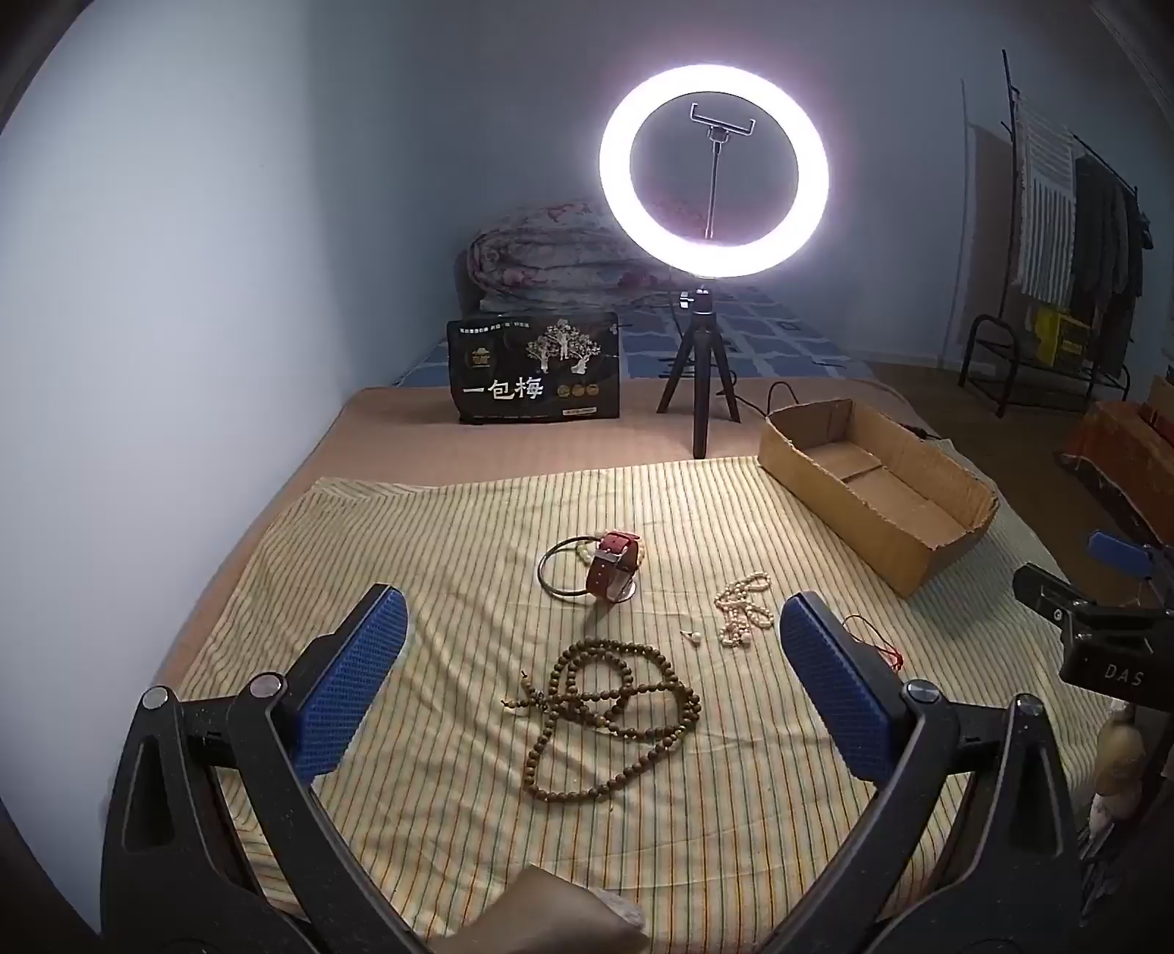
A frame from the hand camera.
pixel of the black snack bag - column 540, row 371
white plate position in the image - No white plate visible
the red-strap watch distance from viewpoint - 33.1 centimeters
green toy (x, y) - Not in frame
